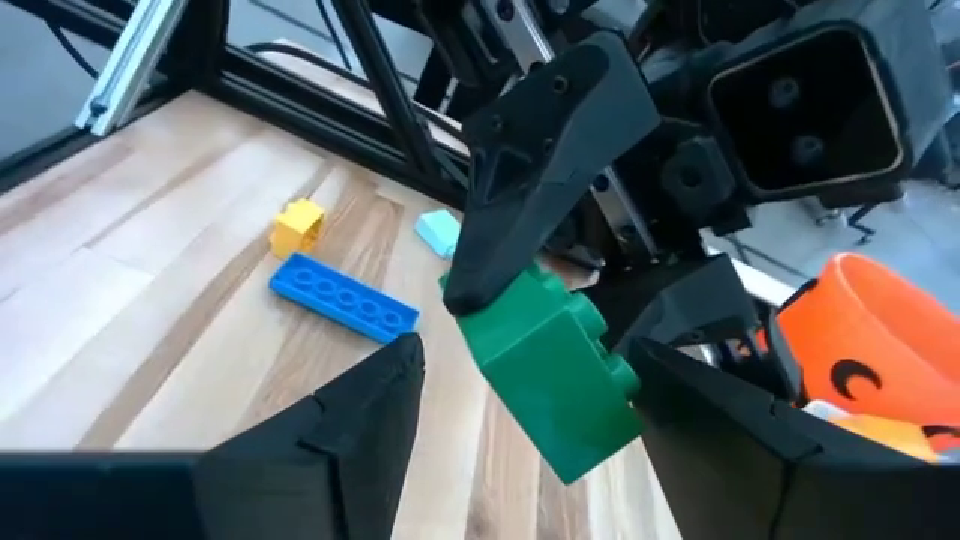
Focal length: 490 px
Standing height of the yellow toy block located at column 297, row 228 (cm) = 3.0
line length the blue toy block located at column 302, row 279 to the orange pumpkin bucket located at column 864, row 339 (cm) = 41.6
